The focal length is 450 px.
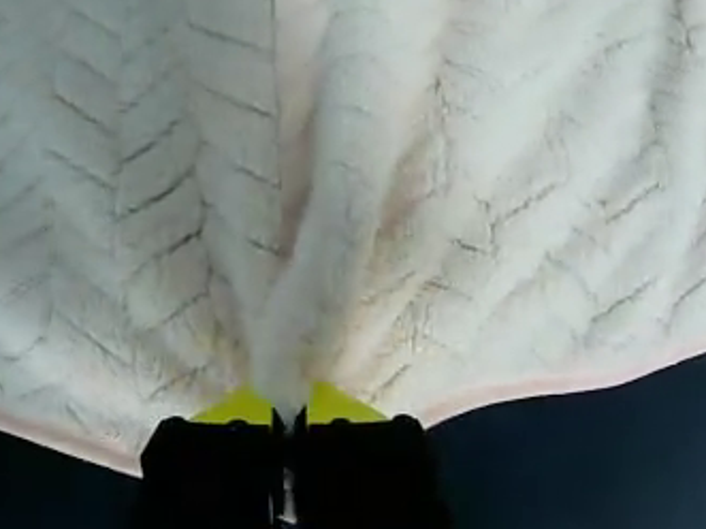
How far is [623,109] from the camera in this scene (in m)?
0.15

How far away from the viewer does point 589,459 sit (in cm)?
16.0

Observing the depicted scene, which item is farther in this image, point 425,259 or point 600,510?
point 600,510

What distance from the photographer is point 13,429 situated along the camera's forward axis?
120 millimetres

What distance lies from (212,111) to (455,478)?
152 mm

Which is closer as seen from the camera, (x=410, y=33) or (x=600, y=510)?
(x=410, y=33)

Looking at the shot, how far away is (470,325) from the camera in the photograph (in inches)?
5.55

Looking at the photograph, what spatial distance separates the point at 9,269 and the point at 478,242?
0.16 metres

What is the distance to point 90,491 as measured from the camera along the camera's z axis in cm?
13.3

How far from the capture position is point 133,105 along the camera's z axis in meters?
0.13

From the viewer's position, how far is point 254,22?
12.8 centimetres

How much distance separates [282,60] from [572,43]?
0.365 feet

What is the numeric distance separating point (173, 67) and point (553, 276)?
14.6 centimetres

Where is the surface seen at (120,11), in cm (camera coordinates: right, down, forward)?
(-7.9, -8.7, 12.2)

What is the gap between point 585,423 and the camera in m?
0.16

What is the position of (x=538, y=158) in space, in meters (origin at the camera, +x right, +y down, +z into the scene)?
(0.065, -0.035, 0.144)

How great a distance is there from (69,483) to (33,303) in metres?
0.07

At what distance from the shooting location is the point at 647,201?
0.15 meters

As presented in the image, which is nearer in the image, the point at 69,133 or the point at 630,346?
the point at 69,133

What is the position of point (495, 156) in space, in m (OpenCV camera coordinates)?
(0.048, -0.034, 0.141)

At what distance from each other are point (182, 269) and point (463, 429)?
107 millimetres
